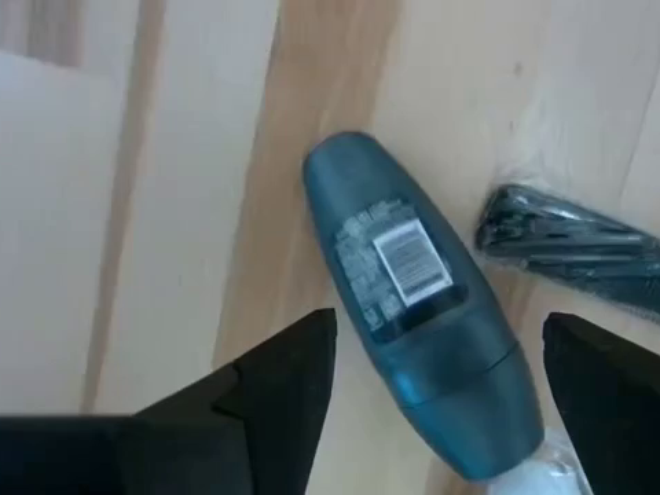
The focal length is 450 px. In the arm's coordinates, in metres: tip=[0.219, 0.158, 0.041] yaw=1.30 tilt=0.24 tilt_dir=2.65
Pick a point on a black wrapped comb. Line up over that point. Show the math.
Black wrapped comb: pixel (638, 272)
Where the gripper would land: (430, 306)
Gap right in the picture: about 0.081 m
Gap up in the picture: about 0.004 m
Picture right, in the arm's axes = (cos(yaw), sin(yaw)) = (cos(1.30), sin(1.30)) = (0.267, 0.964)
Picture up, in the arm's axes = (-sin(yaw), cos(yaw)) = (-0.964, 0.267)
Move = gap right * picture right + gap up * picture up = 0.081 * (0.267, 0.964) + 0.004 * (-0.964, 0.267) = (0.018, 0.079) m
Goal = tip + move = (0.219, 0.158) + (0.018, 0.079) = (0.237, 0.237) m
Distance to move = sqrt(0.018^2 + 0.079^2) = 0.081 m
Lined up before moving (within 0.02 m)? 0.081 >= 0.02, so no
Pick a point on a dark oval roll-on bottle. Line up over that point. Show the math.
Dark oval roll-on bottle: pixel (411, 360)
Where the gripper would land: (430, 306)
Gap right in the picture: about -0.005 m
Gap up in the picture: about -0.016 m
Picture right, in the arm's axes = (cos(yaw), sin(yaw)) = (cos(1.30), sin(1.30)) = (0.267, 0.964)
Picture up, in the arm's axes = (-sin(yaw), cos(yaw)) = (-0.964, 0.267)
Move = gap right * picture right + gap up * picture up = -0.005 * (0.267, 0.964) + (-0.016) * (-0.964, 0.267) = (0.014, -0.009) m
Goal = tip + move = (0.219, 0.158) + (0.014, -0.009) = (0.233, 0.149) m
Distance to move = sqrt(0.014^2 + (-0.009)^2) = 0.017 m
Lined up before moving (within 0.02 m)? 0.017 < 0.02, so yes
